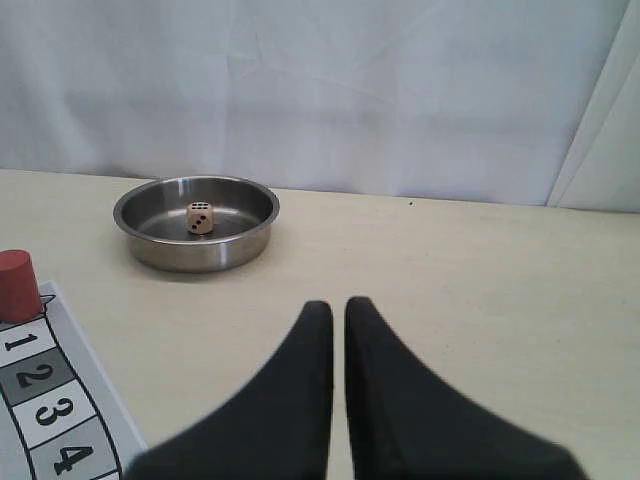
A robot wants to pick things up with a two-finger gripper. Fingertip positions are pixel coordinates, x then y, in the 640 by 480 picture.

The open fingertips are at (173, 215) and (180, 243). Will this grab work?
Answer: No

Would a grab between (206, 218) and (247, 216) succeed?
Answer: No

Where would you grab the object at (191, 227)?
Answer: [[178, 228], [222, 225]]

